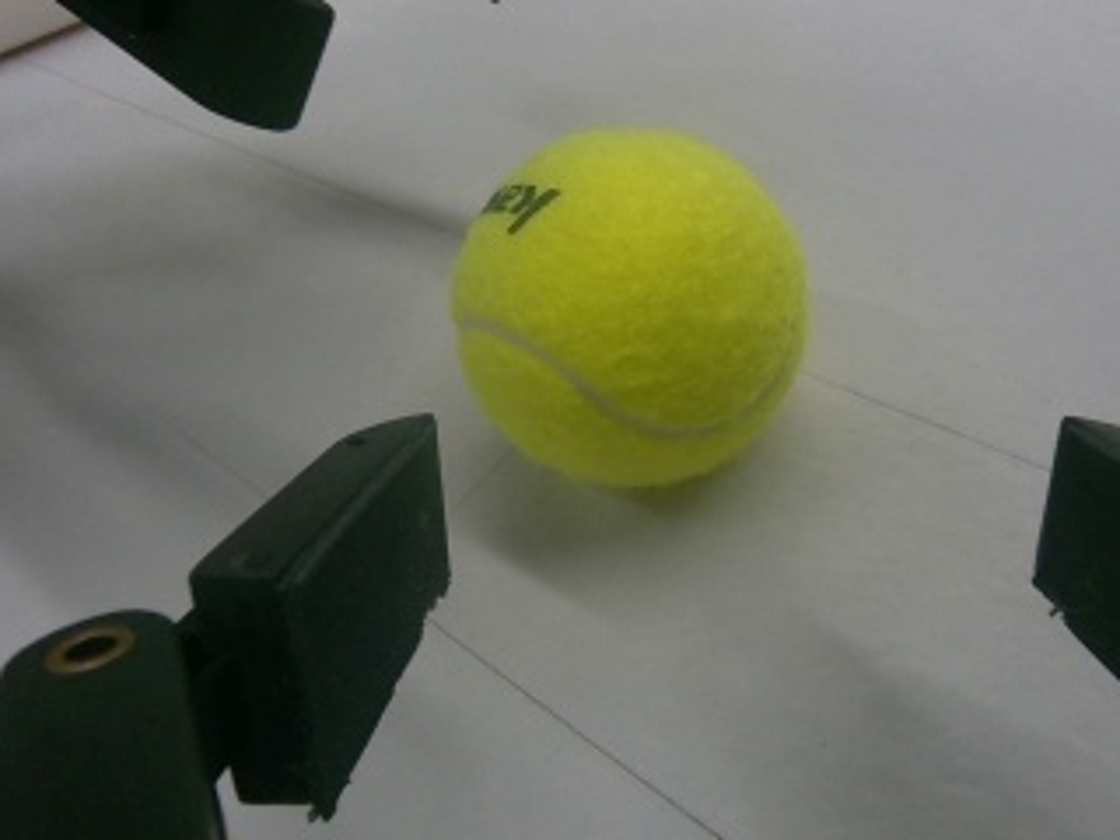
What width must the gripper clear to close on the ball seen at [631, 306]? -> I'd say 6.1 centimeters.
What's the camera's distance to the ball seen at [631, 306]? -> 11.5 centimeters or so.
